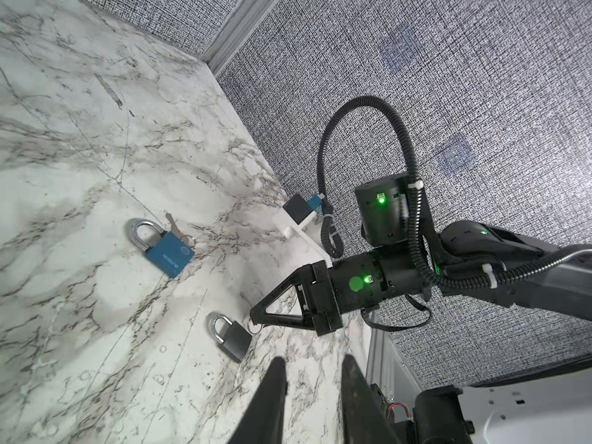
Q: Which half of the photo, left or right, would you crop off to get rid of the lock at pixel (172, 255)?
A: Left
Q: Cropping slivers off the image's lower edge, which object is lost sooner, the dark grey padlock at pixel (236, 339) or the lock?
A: The dark grey padlock
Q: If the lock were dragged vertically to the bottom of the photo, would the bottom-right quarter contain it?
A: No
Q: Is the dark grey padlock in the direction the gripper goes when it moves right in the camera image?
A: No
